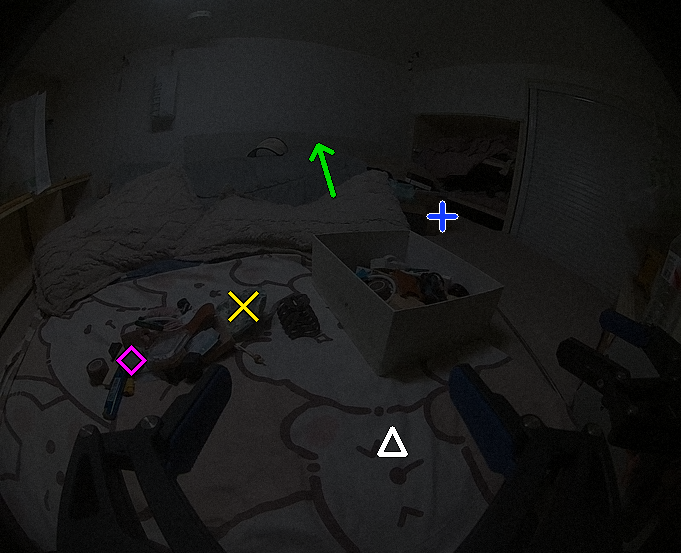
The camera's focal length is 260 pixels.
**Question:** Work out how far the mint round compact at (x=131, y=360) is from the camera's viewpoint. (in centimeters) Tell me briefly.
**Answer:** That's 30.0 centimeters.

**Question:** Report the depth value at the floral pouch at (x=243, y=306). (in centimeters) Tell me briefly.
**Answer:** It's 42.8 centimeters away.

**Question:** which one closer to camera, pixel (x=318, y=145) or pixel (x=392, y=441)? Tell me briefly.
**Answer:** Going with pixel (x=392, y=441).

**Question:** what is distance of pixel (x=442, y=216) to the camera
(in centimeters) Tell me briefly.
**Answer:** About 128.5 centimeters.

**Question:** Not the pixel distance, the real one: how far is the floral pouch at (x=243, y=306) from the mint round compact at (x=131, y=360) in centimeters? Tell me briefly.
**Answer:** Approximately 21.7 centimeters.

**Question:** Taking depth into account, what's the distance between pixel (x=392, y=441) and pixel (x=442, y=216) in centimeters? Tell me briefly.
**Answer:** Just about 127.6 centimeters.

